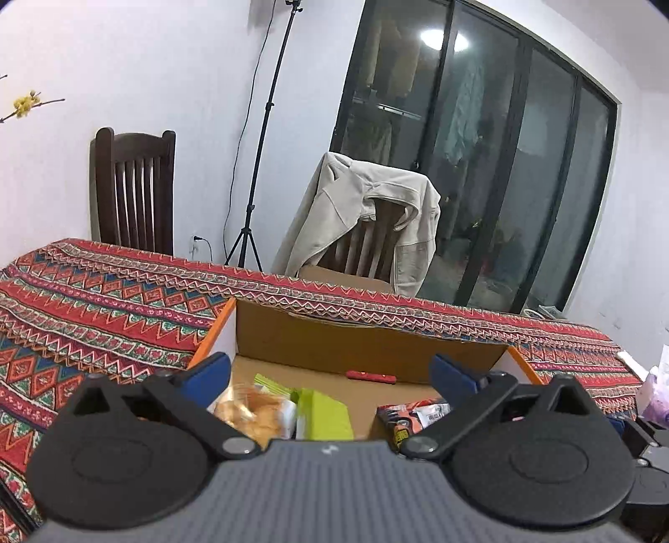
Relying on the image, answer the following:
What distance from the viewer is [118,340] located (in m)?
0.287

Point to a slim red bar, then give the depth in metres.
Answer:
(371,377), 0.335 metres

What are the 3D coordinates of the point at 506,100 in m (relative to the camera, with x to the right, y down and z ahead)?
(1.222, -1.244, 1.673)

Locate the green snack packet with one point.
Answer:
(324, 414)

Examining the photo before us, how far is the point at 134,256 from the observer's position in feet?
1.574

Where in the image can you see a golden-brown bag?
[251, 407]

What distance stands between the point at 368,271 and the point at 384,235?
0.532 feet

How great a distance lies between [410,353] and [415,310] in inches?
8.57

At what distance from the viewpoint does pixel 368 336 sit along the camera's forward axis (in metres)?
0.318

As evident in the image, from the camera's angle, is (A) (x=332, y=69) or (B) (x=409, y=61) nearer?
(A) (x=332, y=69)

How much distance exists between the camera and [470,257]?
6.797ft

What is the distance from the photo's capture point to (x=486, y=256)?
6.963 feet

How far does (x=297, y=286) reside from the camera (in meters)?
0.521

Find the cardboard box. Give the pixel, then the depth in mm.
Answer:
(368, 343), 322 mm

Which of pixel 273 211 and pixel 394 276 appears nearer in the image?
pixel 394 276

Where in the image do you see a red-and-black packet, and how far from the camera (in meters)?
(418,418), 0.237 meters

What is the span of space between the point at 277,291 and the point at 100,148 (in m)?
0.517

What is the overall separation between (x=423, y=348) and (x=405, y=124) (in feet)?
6.115

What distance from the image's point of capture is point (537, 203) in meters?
1.953

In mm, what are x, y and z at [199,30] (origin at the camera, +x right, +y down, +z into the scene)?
(-460, -869, 761)

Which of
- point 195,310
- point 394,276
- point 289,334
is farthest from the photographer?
point 394,276

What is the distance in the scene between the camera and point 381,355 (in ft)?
1.077
